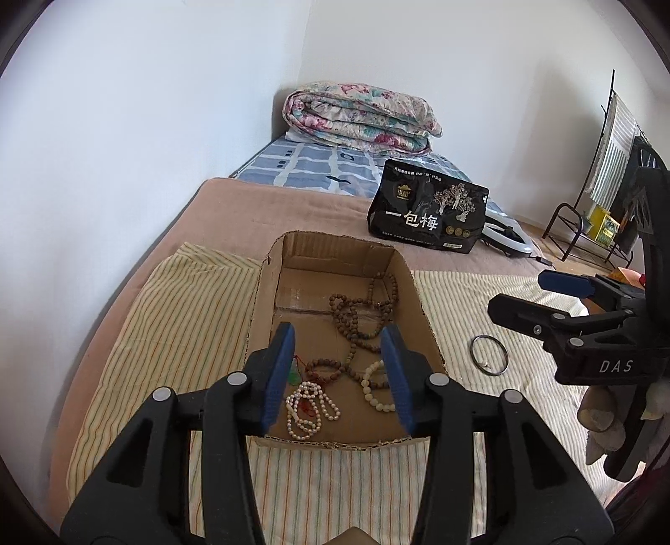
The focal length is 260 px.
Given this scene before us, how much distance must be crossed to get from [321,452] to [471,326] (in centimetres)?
27.9

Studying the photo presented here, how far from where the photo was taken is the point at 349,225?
51.9 centimetres

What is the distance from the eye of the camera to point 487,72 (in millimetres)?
1154

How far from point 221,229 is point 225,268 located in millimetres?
114

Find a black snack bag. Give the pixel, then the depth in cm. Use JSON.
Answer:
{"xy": [427, 210], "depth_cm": 47.4}

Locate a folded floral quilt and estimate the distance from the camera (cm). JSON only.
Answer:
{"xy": [360, 118], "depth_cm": 103.8}

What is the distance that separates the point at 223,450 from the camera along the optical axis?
0.148 feet

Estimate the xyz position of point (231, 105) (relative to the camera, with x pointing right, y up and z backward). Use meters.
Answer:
(-0.287, 0.434, -0.568)

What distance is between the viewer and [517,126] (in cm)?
135.5

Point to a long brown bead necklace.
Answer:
[356, 319]

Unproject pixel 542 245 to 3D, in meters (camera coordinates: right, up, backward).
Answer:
(1.609, 0.153, -1.544)

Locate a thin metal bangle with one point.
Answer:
[489,354]

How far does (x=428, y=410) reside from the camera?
64 mm

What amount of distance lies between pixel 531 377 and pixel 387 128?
44.65 inches

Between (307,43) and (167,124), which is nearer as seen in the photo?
(167,124)

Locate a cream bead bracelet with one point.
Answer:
[373,390]

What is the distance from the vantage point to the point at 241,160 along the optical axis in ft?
2.54

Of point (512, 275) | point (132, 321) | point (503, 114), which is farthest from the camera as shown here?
point (503, 114)

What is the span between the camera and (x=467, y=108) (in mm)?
1345

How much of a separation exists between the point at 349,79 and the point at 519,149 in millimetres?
1350

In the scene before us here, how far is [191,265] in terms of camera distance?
1.118 feet

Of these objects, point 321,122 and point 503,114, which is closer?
point 321,122

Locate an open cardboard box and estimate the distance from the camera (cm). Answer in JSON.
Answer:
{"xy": [268, 294], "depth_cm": 29.3}
